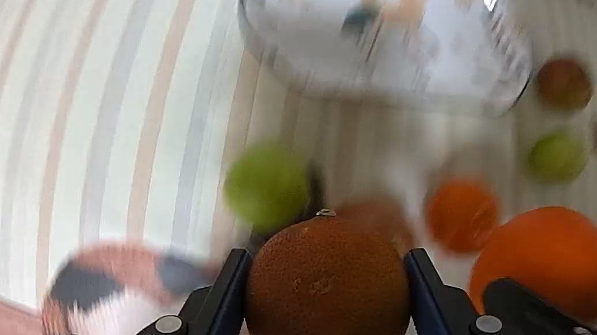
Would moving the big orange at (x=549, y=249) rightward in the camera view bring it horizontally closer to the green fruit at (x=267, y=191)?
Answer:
No.
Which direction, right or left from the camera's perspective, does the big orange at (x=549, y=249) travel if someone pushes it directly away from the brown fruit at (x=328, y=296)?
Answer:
Right.
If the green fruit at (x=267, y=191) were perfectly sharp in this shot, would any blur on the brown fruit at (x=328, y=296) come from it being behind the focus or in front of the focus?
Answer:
In front of the focus.
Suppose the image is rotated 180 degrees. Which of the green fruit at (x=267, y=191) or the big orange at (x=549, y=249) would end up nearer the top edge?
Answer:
The big orange.
